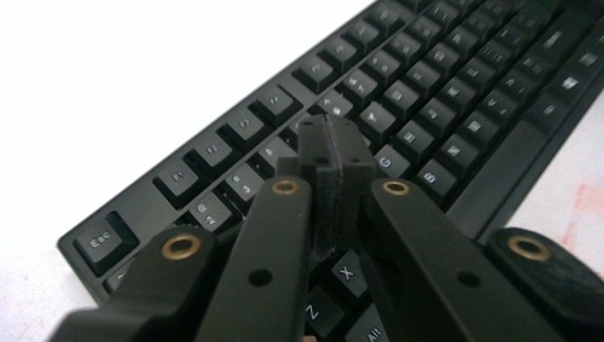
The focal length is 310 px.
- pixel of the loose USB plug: no loose USB plug visible
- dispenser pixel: can't see any dispenser
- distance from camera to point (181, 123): 0.166 metres
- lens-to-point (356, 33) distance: 0.168 metres
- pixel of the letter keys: (378, 117)
